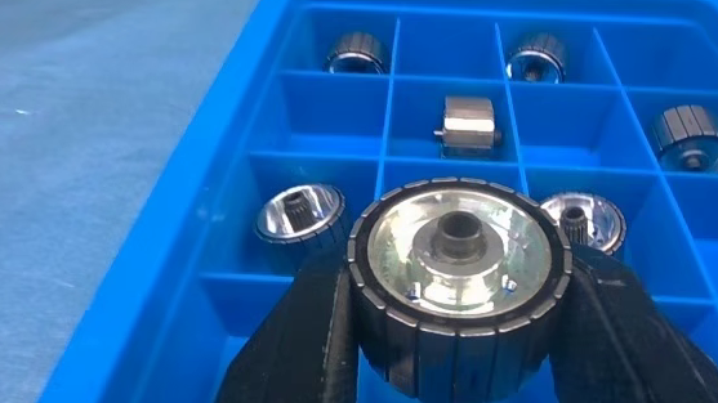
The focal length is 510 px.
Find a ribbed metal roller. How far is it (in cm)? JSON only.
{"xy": [462, 265], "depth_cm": 8.8}
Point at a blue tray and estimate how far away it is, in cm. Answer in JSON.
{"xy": [717, 246], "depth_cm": 20.0}
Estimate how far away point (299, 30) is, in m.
0.247
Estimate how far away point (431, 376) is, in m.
0.085
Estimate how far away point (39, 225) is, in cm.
21.5
